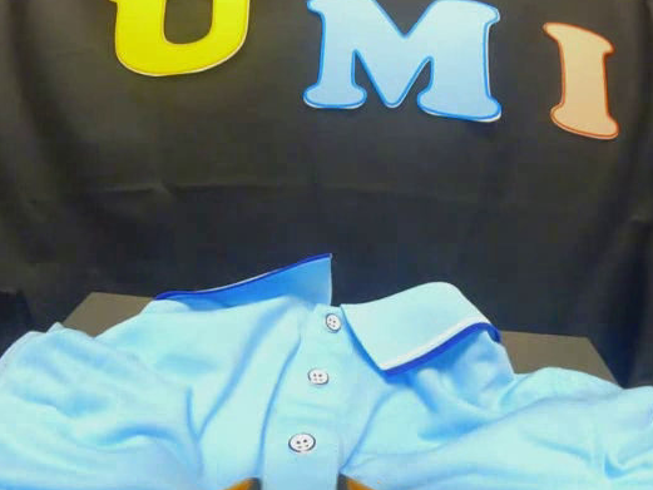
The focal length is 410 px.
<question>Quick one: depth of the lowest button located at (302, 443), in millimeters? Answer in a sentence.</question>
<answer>The range from the camera to the lowest button located at (302, 443) is 147 millimeters.</answer>
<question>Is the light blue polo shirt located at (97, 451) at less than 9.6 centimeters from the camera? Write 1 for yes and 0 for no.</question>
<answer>0</answer>
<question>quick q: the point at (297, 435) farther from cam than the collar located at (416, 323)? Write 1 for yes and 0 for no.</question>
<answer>0</answer>
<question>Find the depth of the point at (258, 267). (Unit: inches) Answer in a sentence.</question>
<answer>Along the camera's viewing axis, the point at (258, 267) is 33.7 inches out.</answer>
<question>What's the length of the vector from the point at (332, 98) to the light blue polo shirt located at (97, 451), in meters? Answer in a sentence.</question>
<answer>Taking depth into account, the point at (332, 98) and the light blue polo shirt located at (97, 451) are 0.739 meters apart.</answer>
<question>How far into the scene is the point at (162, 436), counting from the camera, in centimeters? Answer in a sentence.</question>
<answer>From where the picture was taken, the point at (162, 436) is about 13.6 centimeters away.</answer>
